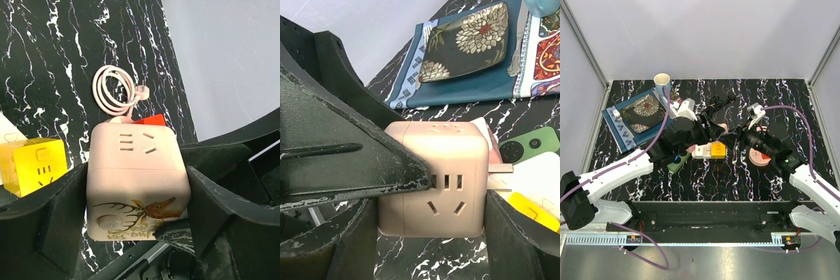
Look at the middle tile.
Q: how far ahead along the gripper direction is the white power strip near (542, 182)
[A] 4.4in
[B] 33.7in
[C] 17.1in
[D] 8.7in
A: A
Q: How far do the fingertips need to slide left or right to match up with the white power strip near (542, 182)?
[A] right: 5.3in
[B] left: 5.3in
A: A
